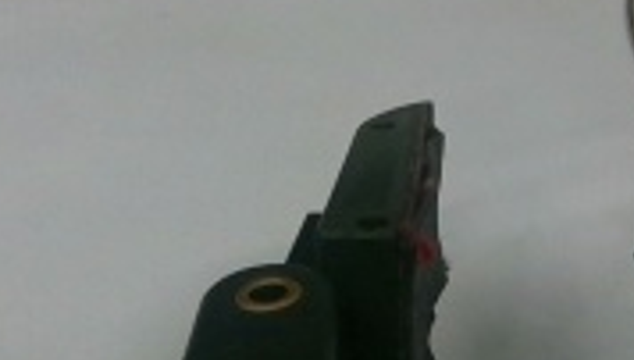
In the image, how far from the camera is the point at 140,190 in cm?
16.3

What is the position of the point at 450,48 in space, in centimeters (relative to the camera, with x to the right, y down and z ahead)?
(3.1, -3.1, 17.8)

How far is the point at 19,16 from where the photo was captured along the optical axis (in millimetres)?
206

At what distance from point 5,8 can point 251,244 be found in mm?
103

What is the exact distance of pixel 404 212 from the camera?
77mm

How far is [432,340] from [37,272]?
0.07m

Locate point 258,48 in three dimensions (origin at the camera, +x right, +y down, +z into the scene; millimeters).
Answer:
(-13, -31, 187)

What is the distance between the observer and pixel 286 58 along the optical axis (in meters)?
0.18

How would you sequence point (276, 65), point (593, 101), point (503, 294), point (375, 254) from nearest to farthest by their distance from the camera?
point (375, 254), point (503, 294), point (593, 101), point (276, 65)

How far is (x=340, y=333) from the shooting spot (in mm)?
74

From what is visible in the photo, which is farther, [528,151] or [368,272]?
[528,151]

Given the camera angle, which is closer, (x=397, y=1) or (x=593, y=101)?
(x=593, y=101)

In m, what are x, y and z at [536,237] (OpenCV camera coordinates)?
(0.041, 0.011, 0.141)

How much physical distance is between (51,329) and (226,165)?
44mm

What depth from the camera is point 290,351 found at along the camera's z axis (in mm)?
65

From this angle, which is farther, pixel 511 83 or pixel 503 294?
pixel 511 83

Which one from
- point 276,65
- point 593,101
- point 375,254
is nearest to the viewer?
point 375,254

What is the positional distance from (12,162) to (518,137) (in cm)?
10.5

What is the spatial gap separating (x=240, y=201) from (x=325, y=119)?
26mm

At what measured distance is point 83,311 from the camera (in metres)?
0.15

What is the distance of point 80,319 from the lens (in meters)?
0.15

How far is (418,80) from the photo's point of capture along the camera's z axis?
6.80 inches
